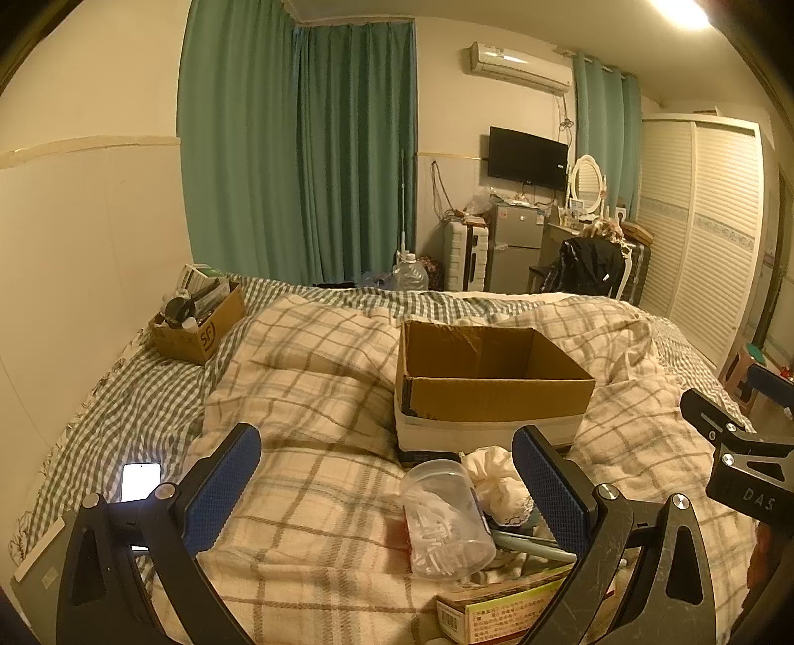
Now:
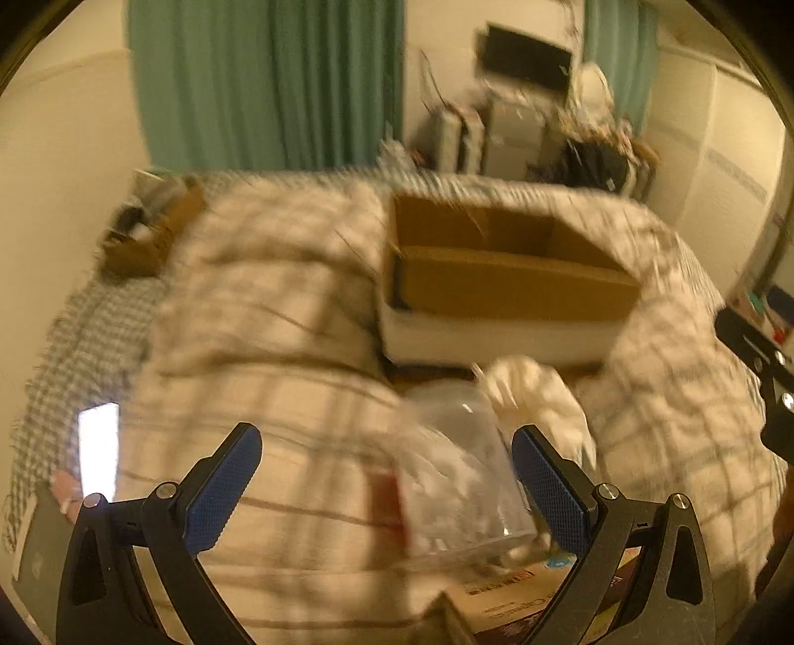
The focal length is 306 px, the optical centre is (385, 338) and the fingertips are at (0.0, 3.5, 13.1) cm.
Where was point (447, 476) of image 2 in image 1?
[438, 517]
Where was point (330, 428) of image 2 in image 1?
[360, 491]
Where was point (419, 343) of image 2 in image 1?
[422, 437]
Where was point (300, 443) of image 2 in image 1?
[340, 499]
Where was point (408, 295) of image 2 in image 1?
[413, 406]
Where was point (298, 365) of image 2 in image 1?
[336, 450]
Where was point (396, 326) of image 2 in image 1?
[406, 426]
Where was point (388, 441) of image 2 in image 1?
[399, 499]
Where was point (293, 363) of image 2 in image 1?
[332, 448]
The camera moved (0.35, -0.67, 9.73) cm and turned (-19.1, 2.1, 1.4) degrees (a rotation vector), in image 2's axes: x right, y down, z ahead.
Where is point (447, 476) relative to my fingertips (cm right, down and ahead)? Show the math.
Same point in image 1: (438, 517)
Lens distortion: too large to triangulate
Depth ~ 13.0 cm
Right of the camera ~ 2.9 cm
Down from the camera ~ 6.4 cm
From the fingertips = (right, down, depth) - fingertips = (2.9, 6.4, 13.0) - (0.0, 3.5, 13.1) = (2.9, 2.9, -0.1) cm
If I closed now, would that point be between the fingertips? no
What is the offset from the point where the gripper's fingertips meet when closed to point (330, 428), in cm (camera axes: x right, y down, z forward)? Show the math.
Same point in image 1: (360, 491)
Lens distortion: too large to triangulate
Depth ~ 17.4 cm
Right of the camera ~ -3.2 cm
Down from the camera ~ 5.3 cm
From the fingertips = (right, down, depth) - fingertips = (-3.2, 5.3, 17.4) - (0.0, 3.5, 13.1) = (-3.2, 1.8, 4.3) cm
If I closed now, would that point be between the fingertips? no
